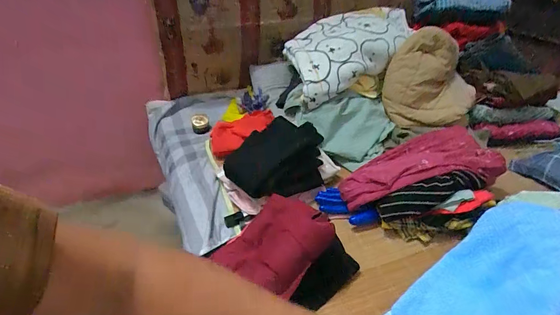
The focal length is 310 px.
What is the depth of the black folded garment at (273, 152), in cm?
87.6
